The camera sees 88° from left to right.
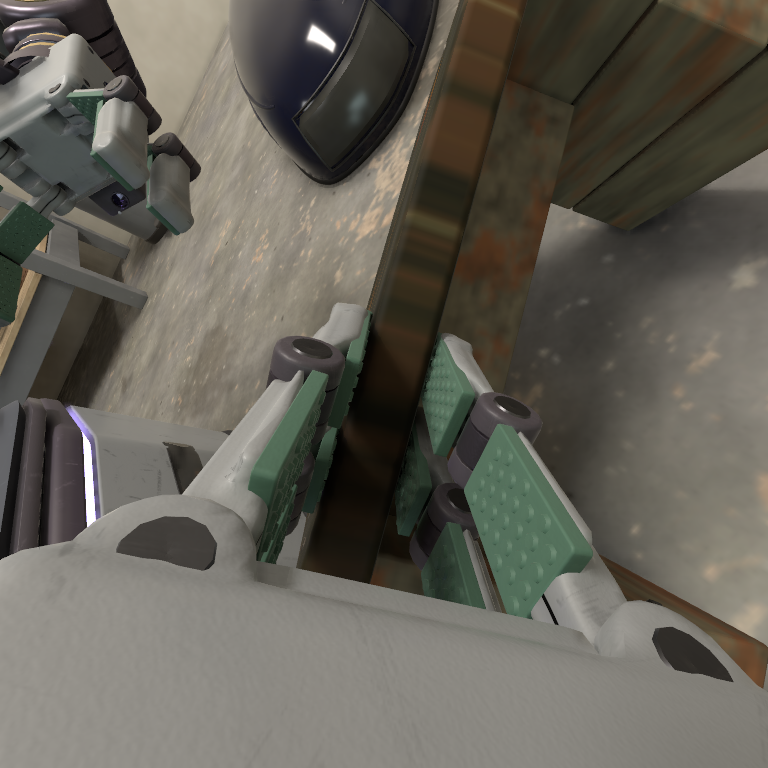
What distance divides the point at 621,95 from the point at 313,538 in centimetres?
25.0

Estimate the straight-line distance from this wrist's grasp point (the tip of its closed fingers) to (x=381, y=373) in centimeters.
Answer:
1.3

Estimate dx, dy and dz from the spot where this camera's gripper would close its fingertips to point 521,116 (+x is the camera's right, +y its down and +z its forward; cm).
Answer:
(7.2, -14.7, 7.6)

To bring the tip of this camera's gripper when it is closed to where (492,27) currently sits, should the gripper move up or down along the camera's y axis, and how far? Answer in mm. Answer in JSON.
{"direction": "up", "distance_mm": 130}

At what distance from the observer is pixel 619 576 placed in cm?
19.0

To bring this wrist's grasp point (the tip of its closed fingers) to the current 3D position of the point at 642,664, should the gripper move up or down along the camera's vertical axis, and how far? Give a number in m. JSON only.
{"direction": "down", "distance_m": 0.021}

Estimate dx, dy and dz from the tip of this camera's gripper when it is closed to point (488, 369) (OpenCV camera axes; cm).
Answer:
(5.2, -1.5, 6.5)

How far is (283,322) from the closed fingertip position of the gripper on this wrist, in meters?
0.51

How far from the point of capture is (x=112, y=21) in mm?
297

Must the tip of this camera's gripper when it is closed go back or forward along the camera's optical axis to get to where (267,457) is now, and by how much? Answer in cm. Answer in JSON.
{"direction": "back", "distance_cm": 7.6}

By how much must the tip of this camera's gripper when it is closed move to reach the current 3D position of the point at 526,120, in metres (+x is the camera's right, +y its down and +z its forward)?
(0.075, -0.145, 0.076)

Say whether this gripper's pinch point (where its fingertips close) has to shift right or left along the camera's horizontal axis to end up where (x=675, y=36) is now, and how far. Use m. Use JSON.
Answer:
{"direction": "right", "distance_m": 0.124}

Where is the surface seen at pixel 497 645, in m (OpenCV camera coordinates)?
(0.010, 0.024, 0.036)

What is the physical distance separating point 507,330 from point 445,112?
0.329ft

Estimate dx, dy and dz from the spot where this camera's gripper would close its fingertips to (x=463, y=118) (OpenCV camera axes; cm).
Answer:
(2.7, -9.6, 0.2)

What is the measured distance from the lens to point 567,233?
333 mm

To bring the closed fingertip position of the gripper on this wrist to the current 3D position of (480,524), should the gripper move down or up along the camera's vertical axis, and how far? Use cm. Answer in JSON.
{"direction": "down", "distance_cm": 2.1}

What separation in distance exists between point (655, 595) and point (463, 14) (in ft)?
0.79

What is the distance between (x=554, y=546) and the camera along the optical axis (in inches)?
2.35

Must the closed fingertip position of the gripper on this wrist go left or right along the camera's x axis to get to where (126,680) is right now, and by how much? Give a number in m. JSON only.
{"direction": "left", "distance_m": 0.016}
